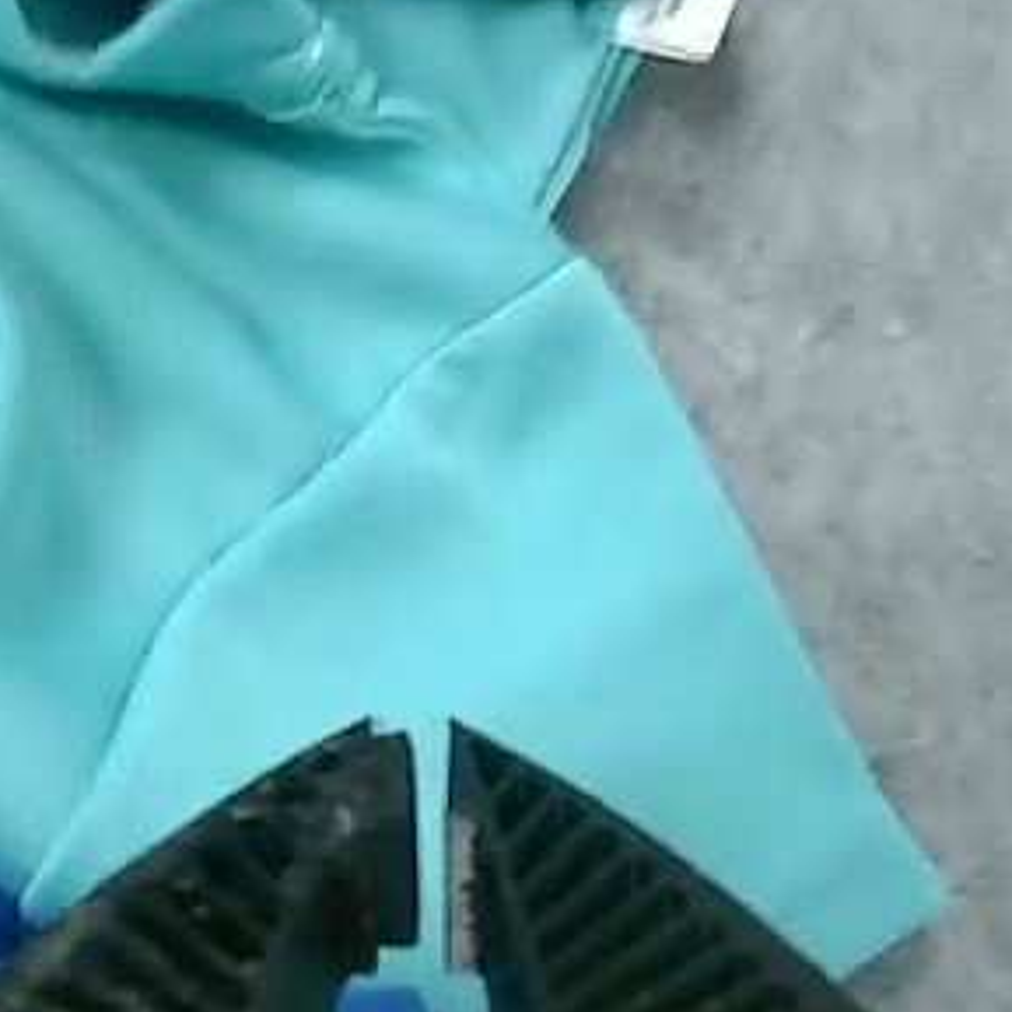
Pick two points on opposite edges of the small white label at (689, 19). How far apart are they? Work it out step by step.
Actual span ≈ 1.6 cm
Edges: (618, 19), (730, 19)
Span in pixels = 730 - 618 = 112 px
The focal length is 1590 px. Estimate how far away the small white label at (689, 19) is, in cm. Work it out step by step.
Depth = focal length × actual span / span in pixels = 1590 × 1.6 / 112 = 22.7 cm
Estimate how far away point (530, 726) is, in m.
0.190
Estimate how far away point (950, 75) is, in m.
0.274
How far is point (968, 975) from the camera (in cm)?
21.3
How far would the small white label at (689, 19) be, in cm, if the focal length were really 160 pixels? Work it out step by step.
Depth = focal length × actual span / span in pixels = 160 × 1.6 / 112 = 2.3 cm
